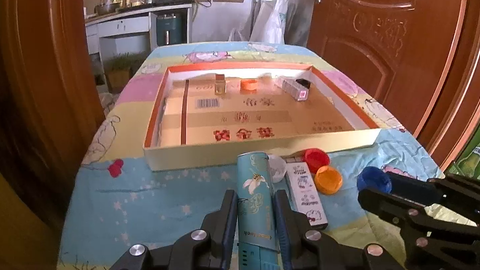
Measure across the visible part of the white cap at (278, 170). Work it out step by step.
Physical size ≈ 2.8 cm
Edge pixels: (276, 155), (280, 181)
Apparent size = √((280 - 276)² + (181 - 155)²) = 26 px
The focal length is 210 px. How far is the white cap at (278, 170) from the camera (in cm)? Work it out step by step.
Distance from the camera = focal length × physical size / apparent size = 210 × 2.8 / 26 = 22.6 cm
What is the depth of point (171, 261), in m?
0.061
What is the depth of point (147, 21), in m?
1.240
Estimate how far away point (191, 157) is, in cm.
19.6
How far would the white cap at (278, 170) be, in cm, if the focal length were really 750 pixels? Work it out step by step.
Distance from the camera = focal length × physical size / apparent size = 750 × 2.8 / 26 = 80.8 cm
